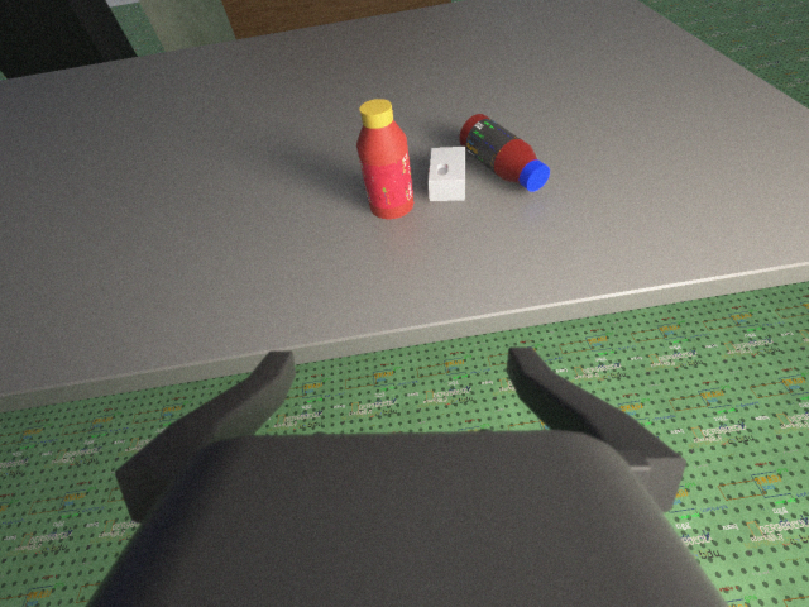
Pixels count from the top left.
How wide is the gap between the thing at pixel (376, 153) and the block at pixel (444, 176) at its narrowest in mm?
18 millimetres
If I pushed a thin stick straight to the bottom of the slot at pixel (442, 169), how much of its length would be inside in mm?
5 millimetres
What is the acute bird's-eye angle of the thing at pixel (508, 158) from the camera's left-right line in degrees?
62 degrees
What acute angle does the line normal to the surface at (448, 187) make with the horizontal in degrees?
1 degree
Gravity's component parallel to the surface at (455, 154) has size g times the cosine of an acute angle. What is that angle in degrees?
90 degrees
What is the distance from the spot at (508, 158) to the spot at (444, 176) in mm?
71 millimetres
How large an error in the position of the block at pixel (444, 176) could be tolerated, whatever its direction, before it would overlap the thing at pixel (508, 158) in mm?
8 millimetres
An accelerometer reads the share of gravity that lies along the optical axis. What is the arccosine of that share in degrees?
39 degrees
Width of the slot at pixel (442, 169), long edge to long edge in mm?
12 millimetres
